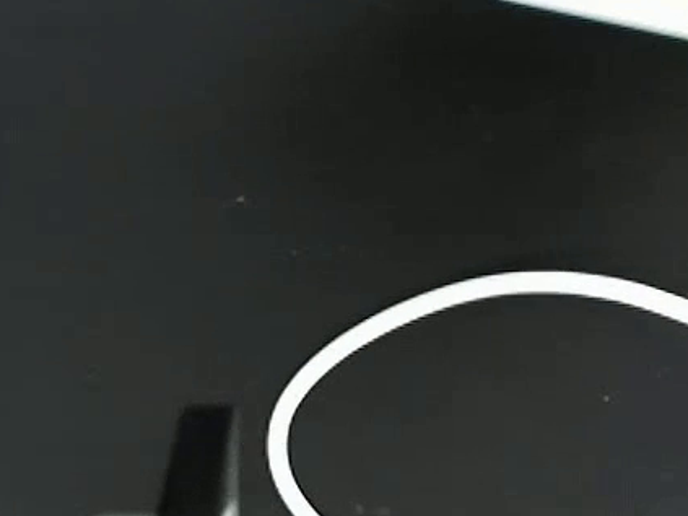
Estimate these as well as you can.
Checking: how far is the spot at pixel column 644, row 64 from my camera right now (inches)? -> Approximately 13.4 inches.
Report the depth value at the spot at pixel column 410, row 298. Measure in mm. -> Approximately 388 millimeters.
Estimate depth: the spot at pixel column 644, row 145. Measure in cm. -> Approximately 35.6 centimeters.
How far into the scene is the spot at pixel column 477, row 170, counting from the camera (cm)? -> Approximately 35.8 centimeters.
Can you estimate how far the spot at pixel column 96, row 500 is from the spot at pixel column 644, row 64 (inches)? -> Approximately 9.9 inches.
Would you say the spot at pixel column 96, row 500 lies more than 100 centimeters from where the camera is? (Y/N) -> N.
